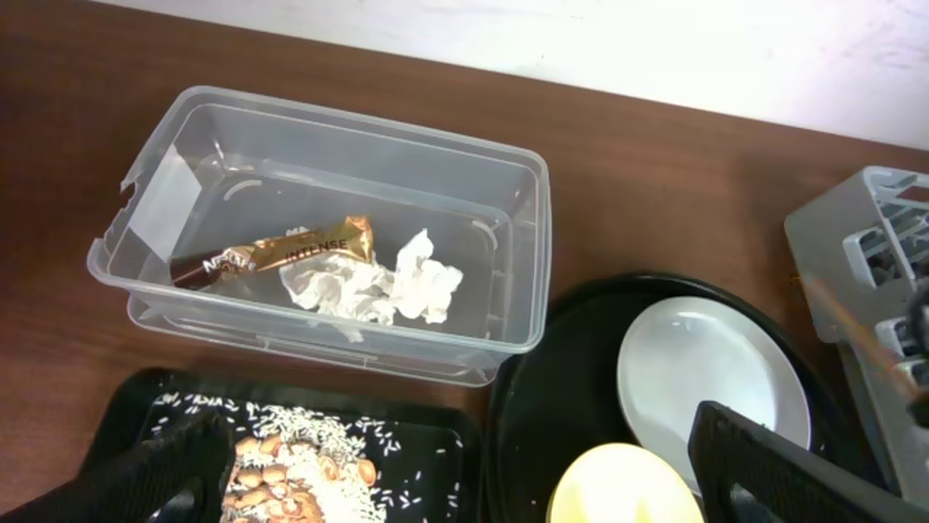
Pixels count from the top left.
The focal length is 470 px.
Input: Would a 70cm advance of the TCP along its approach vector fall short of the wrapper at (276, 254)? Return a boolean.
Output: False
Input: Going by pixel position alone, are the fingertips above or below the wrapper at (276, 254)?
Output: The fingertips appear below the wrapper at (276, 254) in the picture.
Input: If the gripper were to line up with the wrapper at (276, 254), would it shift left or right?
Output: My answer: left.
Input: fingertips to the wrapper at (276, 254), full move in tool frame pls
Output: It's 16.3cm left, 10.0cm down and 29.6cm forward.
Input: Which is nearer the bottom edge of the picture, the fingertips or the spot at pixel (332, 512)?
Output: The spot at pixel (332, 512) is closer to the bottom edge than the fingertips.
